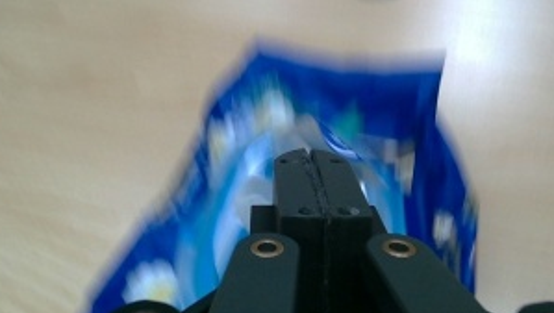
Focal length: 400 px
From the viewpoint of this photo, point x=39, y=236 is 21cm away.
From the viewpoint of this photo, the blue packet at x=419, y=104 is 19cm away.
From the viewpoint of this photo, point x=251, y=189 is 17cm away.
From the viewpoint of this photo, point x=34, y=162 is 24cm away.
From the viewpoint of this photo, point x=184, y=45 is 30cm away.
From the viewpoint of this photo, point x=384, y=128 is 21cm away.
